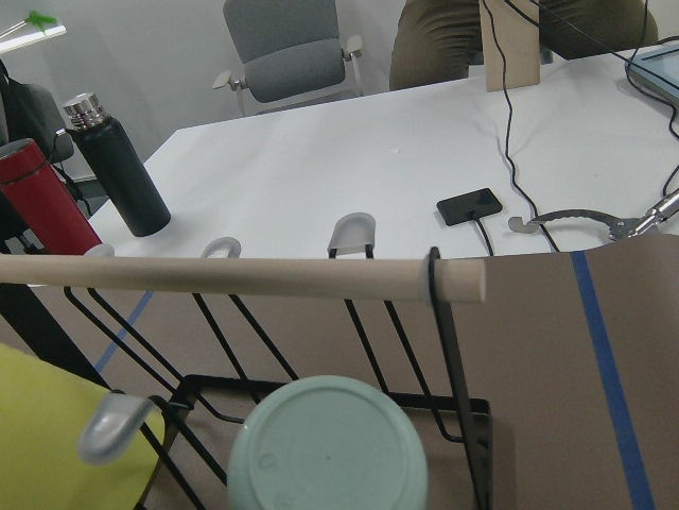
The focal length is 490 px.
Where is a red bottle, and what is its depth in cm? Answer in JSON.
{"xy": [29, 183], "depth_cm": 60.5}
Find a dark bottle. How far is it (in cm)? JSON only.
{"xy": [100, 137], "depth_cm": 72.0}
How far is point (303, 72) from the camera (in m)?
2.016
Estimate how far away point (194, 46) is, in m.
2.280
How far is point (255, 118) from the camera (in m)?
1.137
